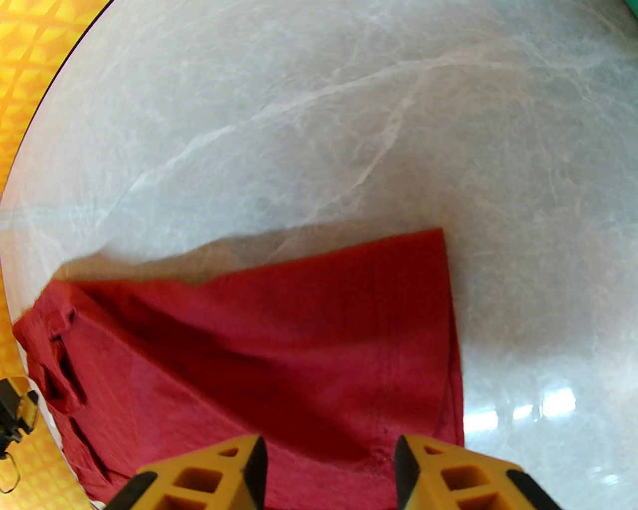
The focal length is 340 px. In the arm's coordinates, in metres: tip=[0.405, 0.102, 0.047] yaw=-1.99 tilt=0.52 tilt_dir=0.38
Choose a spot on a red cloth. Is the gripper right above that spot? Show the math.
Red cloth: pixel (331, 354)
Spot straight below the gripper: (363, 386)
Offset right in the picture: about -0.013 m
Offset up in the picture: about 0.012 m
Picture right, in the arm's axes = (cos(yaw), sin(yaw)) = (cos(-1.99), sin(-1.99)) = (-0.407, -0.913)
Picture up, in the arm's axes = (-sin(yaw), cos(yaw)) = (0.913, -0.407)
Move = offset right * picture right + offset up * picture up = -0.013 * (-0.407, -0.913) + 0.012 * (0.913, -0.407) = (0.016, 0.007) m
New position = tip + move = (0.405, 0.102) + (0.016, 0.007) = (0.421, 0.109) m
Length of the move = sqrt(0.016^2 + 0.007^2) = 0.017 m
Lined up (within 0.02 m)? 0.017 < 0.02, so yes
